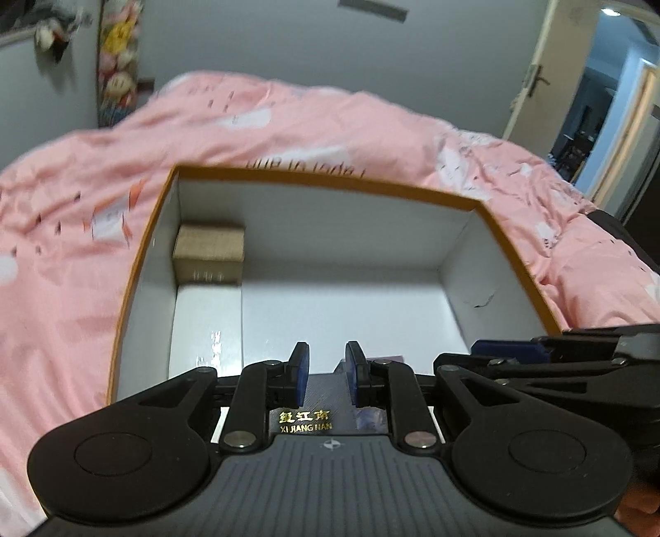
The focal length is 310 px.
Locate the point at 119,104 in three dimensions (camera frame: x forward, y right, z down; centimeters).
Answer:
(129.4, -125.2, -100.7)

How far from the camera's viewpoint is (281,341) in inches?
10.37

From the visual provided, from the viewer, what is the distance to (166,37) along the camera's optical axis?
3.980 ft

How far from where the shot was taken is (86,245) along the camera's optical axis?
0.803ft

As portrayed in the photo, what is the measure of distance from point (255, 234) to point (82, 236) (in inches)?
8.00

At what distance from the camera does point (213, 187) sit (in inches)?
9.19

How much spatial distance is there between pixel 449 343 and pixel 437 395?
23.6cm

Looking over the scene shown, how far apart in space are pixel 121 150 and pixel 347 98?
16.99 inches

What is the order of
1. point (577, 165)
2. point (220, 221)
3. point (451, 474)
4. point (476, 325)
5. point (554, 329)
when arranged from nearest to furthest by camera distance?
1. point (451, 474)
2. point (554, 329)
3. point (220, 221)
4. point (476, 325)
5. point (577, 165)

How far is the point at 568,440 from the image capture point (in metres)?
0.046

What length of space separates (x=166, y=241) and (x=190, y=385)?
0.156 m

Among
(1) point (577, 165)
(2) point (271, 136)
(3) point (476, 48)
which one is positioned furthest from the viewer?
(1) point (577, 165)

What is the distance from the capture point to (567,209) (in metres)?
0.594

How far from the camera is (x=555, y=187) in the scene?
0.669 metres

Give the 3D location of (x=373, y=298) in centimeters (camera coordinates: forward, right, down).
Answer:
(32.1, 4.5, 2.5)

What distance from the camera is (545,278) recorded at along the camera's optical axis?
0.402 metres

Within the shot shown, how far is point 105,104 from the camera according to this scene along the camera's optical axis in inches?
49.47

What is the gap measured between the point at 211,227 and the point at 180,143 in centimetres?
22.4

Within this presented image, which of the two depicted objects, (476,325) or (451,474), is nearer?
(451,474)

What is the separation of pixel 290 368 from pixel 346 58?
1.955 metres

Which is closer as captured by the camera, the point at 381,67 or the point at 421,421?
the point at 421,421

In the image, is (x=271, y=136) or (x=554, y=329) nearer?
(x=554, y=329)

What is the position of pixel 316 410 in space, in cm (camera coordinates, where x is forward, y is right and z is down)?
(19.8, -1.0, 9.3)
